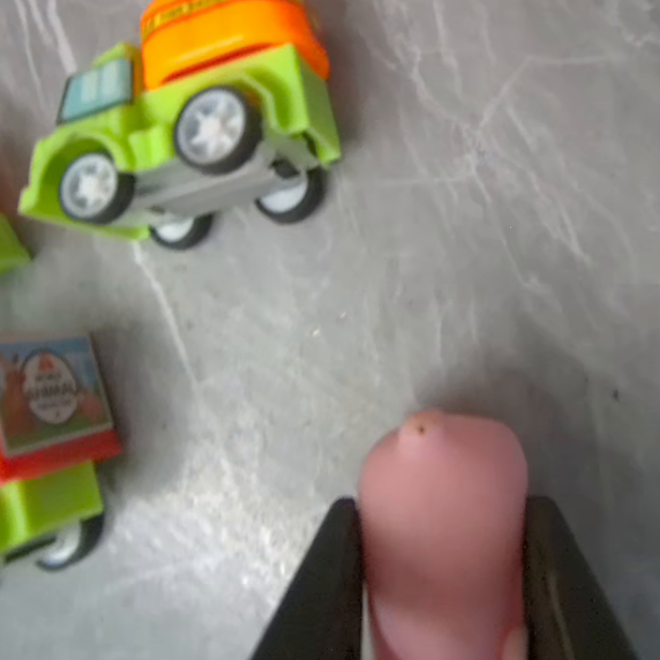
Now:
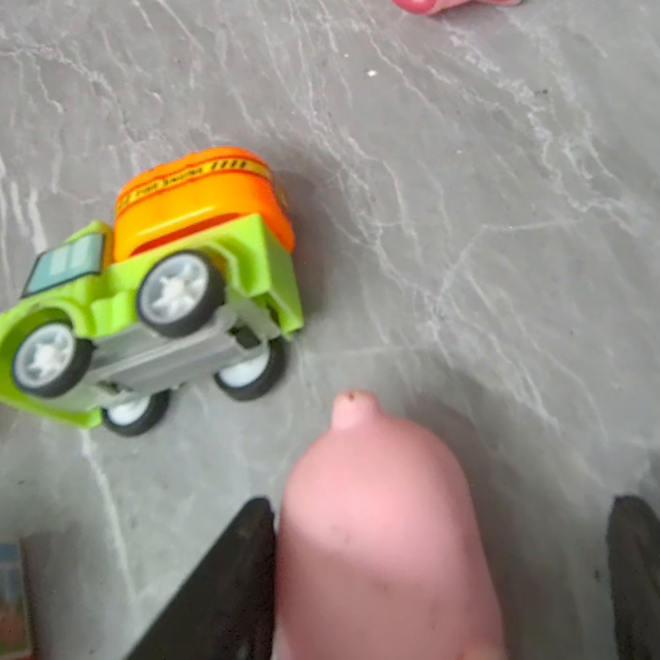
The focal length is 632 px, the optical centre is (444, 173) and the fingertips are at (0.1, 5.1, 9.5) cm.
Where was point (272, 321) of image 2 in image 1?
[309, 153]
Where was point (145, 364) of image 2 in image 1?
[188, 194]
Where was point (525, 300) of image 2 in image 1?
[567, 139]
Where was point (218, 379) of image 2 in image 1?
[259, 204]
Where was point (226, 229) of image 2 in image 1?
[258, 59]
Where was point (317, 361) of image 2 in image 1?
[354, 189]
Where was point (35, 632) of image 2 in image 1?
[113, 409]
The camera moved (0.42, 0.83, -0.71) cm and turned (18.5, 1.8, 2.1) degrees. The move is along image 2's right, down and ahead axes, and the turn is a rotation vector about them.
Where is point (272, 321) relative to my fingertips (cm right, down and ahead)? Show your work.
Same point in image 1: (309, 153)
Lens distortion: small, but non-square pixels can throw off triangulation
Depth by eye: about 11.1 cm
Right of the camera: about -3.0 cm
Down from the camera: about 2.4 cm
Offset = (right, down, depth) - fingertips = (-3.0, 2.4, 11.1) - (0.1, 5.1, 9.5) = (-3.1, -2.7, 1.6) cm
Is that point where the fingertips would close? no
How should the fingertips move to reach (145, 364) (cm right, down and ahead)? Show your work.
Same point in image 1: (188, 194)
Lens distortion: small, but non-square pixels can throw off triangulation
Depth by eye: about 10.2 cm
Right of the camera: about -4.8 cm
Down from the camera: about 2.9 cm
Offset = (right, down, depth) - fingertips = (-4.8, 2.9, 10.2) - (0.1, 5.1, 9.5) = (-4.9, -2.2, 0.7) cm
Is that point where the fingertips would close? no
